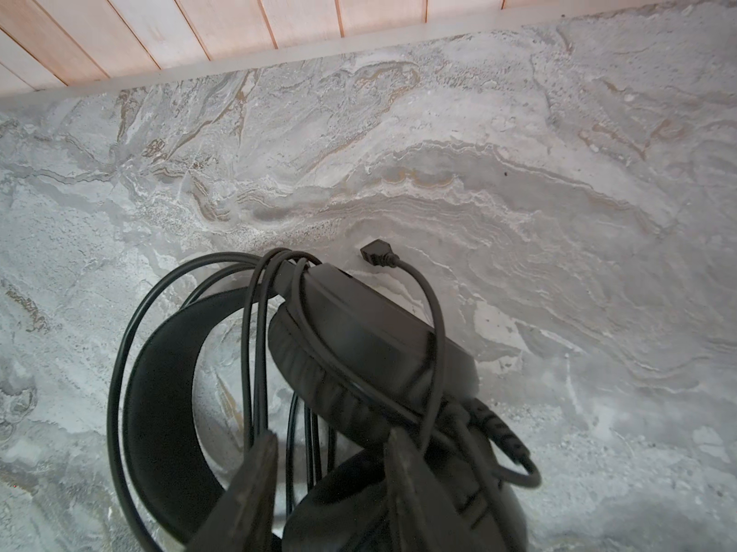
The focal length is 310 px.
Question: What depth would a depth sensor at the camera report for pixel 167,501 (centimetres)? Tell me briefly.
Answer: 15.9 cm, roughly.

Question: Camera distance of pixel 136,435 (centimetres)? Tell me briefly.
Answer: Approximately 16.4 cm.

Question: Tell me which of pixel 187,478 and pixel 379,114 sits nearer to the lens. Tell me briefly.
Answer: Should be pixel 187,478.

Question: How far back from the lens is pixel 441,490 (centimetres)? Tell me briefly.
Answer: Estimated at 7.3 cm.

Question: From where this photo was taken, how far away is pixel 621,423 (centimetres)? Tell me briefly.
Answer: Pixel 621,423 sits about 18.9 cm away.

